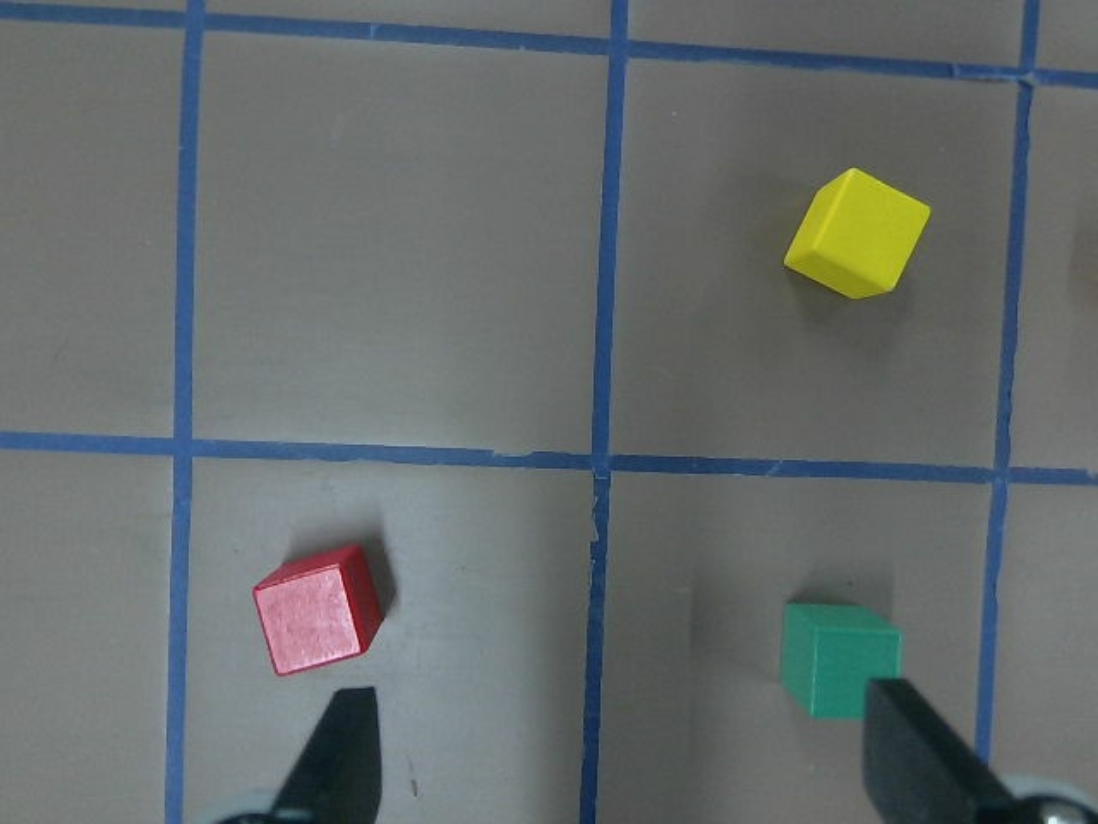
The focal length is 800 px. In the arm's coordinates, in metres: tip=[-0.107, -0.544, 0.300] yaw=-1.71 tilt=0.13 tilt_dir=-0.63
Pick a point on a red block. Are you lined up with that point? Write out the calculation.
Red block: pixel (318, 605)
Going straight down, the gripper lands at: (547, 514)
Gap right in the picture ≈ -0.122 m
Gap up in the picture ≈ -0.039 m
Picture right, in the arm's axes = (cos(yaw), sin(yaw)) = (cos(-1.71), sin(-1.71)) = (-0.139, -0.990)
Picture up, in the arm's axes = (-sin(yaw), cos(yaw)) = (0.990, -0.139)
Move = gap right × picture right + gap up × picture up = -0.122 × (-0.139, -0.990) + (-0.039) × (0.990, -0.139) = (-0.022, 0.126) m
Goal = tip + move = (-0.107, -0.544) + (-0.022, 0.126) = (-0.129, -0.418) m
Distance to move = √((-0.022)² + 0.126²) = 0.128 m
Lined up (within 0.02 m)? 0.128 ≥ 0.02, so no
